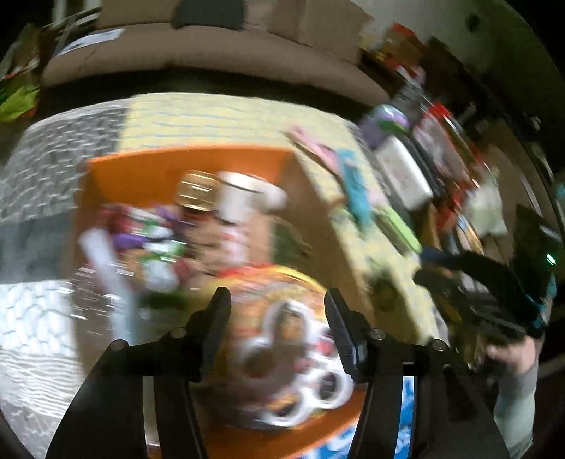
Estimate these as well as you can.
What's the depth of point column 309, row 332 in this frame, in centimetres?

17.9 centimetres

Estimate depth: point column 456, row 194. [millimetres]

356 millimetres

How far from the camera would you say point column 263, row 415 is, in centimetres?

13.0 centimetres

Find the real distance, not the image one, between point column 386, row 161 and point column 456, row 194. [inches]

7.6 inches

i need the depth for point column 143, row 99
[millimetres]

319 millimetres

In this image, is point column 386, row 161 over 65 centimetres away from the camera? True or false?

False

